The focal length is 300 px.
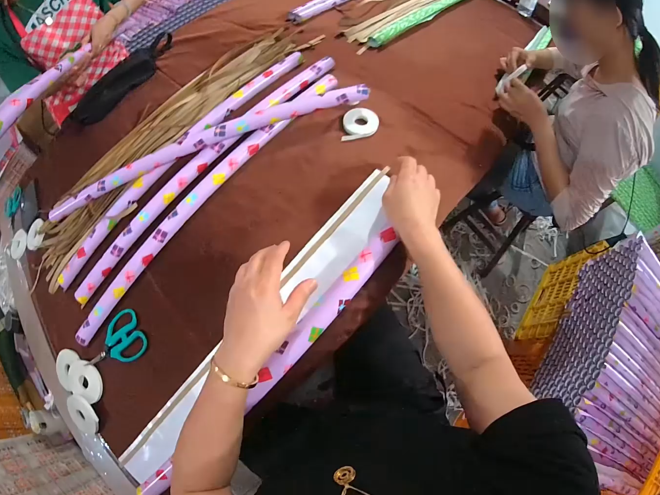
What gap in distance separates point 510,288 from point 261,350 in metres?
1.27

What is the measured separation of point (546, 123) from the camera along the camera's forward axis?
17.53 inches

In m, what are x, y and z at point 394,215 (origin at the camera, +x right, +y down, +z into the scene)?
(0.088, -0.044, 0.404)

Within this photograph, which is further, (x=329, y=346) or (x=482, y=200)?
(x=482, y=200)

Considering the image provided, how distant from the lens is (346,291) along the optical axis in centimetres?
39.4

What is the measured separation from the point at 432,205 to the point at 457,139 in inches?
7.94

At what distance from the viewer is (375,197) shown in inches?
18.00

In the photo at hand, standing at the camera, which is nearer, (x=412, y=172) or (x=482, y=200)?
(x=412, y=172)

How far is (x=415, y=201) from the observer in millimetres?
388

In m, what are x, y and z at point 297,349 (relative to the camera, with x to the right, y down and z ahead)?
(-0.042, 0.132, 0.372)

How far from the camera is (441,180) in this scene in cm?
49.9

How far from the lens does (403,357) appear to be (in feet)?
1.72

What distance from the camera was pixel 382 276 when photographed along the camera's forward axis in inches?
16.84

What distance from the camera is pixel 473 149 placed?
0.50 m

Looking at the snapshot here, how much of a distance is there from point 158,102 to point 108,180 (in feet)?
0.82

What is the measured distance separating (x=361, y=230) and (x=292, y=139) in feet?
0.71

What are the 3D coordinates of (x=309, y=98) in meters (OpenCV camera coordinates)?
(-0.035, -0.255, 0.469)

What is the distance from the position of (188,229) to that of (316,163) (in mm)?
240

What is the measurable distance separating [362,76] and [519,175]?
1.662 ft

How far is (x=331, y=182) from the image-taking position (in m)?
0.48
